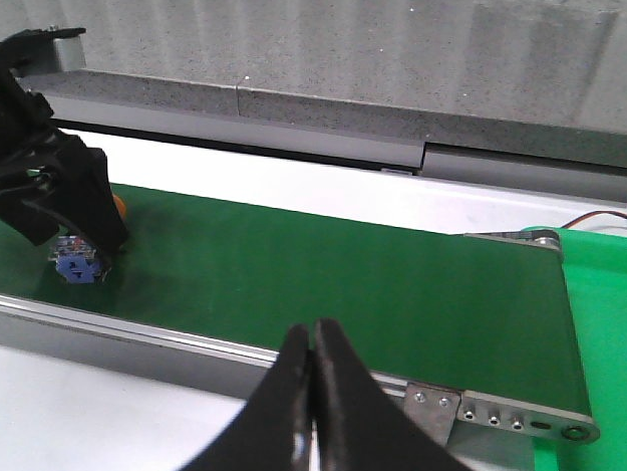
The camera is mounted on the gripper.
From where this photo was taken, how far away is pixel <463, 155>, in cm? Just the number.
59.2

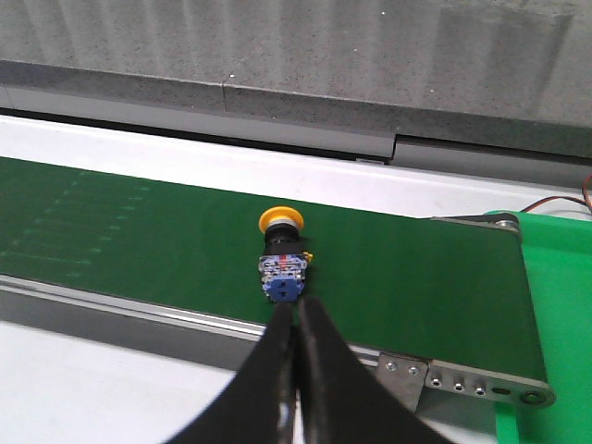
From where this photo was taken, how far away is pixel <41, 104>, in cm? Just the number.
67.9

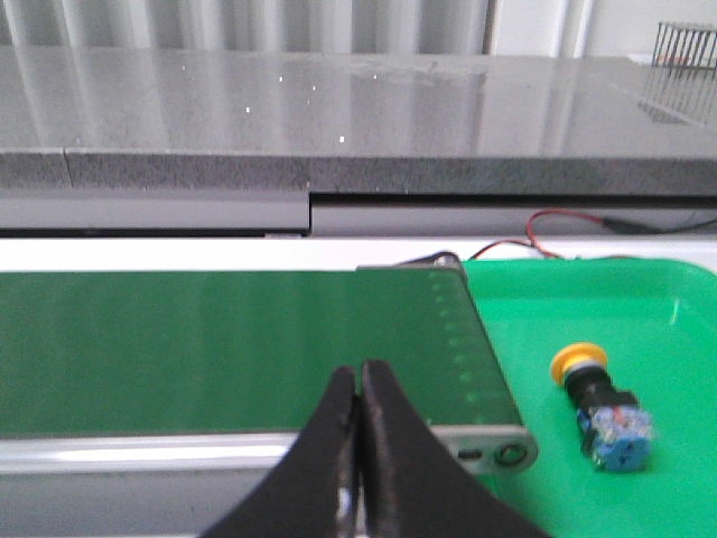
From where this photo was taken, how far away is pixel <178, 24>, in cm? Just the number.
101.3

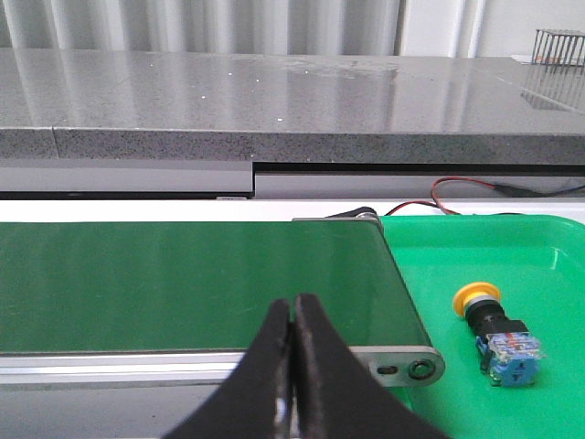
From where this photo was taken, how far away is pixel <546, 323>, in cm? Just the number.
38.1

